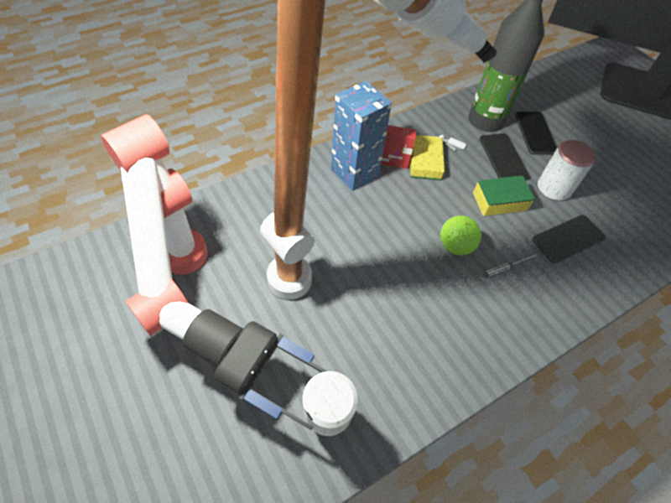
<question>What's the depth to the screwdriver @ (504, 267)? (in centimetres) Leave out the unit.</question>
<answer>91.0</answer>
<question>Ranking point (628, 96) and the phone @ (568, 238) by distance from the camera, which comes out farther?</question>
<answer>point (628, 96)</answer>
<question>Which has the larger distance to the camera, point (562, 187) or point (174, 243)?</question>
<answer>point (562, 187)</answer>
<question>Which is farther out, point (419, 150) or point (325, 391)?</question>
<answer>point (419, 150)</answer>
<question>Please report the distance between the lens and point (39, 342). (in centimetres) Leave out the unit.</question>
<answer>79.3</answer>
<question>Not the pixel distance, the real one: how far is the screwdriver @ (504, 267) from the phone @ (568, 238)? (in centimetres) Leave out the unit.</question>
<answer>16.3</answer>
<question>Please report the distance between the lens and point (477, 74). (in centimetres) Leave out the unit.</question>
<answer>226.9</answer>
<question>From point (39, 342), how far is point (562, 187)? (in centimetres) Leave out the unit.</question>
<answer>101.5</answer>
